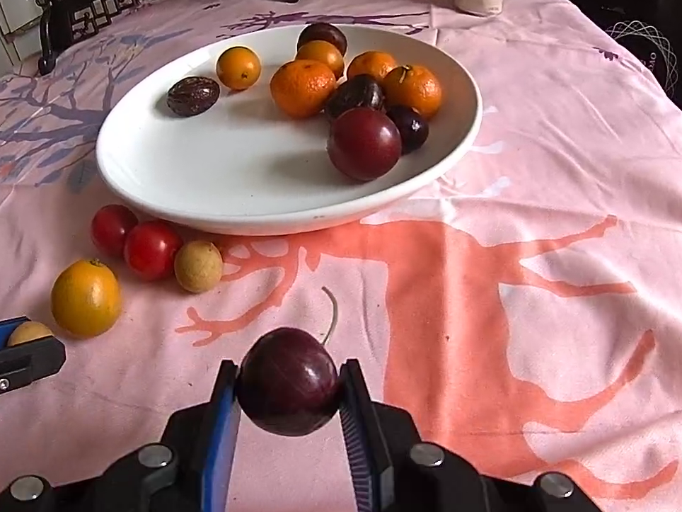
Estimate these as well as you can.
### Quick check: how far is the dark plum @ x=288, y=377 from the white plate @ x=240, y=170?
Approximately 182 mm.

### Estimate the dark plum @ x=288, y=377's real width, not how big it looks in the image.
Approximately 27 mm.

